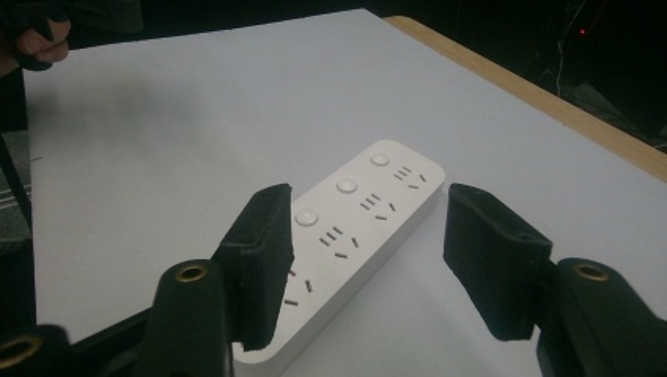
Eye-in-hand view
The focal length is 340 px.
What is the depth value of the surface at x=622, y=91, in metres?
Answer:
1.615 m or so.
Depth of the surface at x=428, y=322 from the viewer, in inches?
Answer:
Somewhere near 8.6 in.
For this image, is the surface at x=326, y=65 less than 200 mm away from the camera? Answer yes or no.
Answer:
No
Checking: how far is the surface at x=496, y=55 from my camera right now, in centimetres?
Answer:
Approximately 177.4 cm.
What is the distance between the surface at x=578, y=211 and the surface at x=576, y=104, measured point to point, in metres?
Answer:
Around 1.796 m, point to point.
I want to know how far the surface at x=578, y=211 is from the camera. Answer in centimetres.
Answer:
About 30.4 cm.
